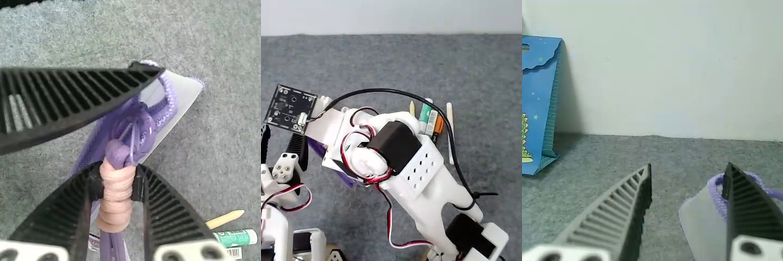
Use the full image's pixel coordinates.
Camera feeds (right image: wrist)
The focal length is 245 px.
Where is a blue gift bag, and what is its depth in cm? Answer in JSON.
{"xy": [525, 104], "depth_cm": 44.8}
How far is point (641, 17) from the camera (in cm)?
44.3
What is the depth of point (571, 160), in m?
0.488
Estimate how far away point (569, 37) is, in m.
0.468
